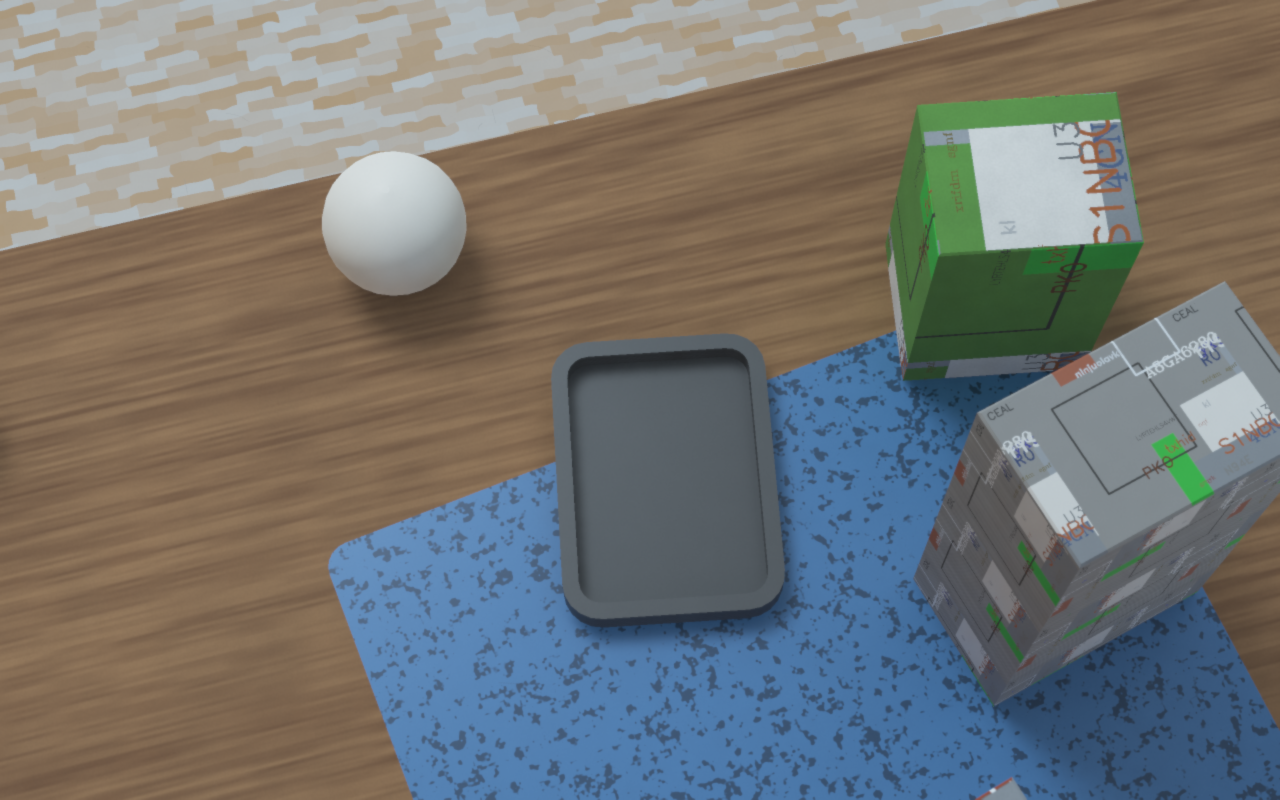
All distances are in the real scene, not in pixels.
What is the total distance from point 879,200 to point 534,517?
19.6 centimetres

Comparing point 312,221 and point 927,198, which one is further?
point 312,221

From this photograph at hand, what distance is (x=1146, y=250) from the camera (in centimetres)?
84.6

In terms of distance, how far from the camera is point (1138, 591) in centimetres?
71.4

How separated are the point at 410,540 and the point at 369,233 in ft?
0.391

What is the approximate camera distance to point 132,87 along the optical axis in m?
1.772

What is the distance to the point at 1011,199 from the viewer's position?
72.8cm

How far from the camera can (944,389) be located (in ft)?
2.701

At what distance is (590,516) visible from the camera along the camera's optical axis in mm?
801

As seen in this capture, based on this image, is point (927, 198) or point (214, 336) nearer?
point (927, 198)

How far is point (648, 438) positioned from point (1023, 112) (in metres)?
0.192

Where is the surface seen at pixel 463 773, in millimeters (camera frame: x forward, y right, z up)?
(766, -65, -138)

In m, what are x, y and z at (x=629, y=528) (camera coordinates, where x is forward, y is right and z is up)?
(0.799, -0.004, -0.049)

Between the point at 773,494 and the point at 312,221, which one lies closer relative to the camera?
the point at 773,494

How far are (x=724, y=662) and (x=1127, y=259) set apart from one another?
0.689ft

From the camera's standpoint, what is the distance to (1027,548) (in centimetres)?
65.2

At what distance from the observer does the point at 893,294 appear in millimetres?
833

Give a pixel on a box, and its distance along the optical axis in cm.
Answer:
(1105,492), 62.4 cm
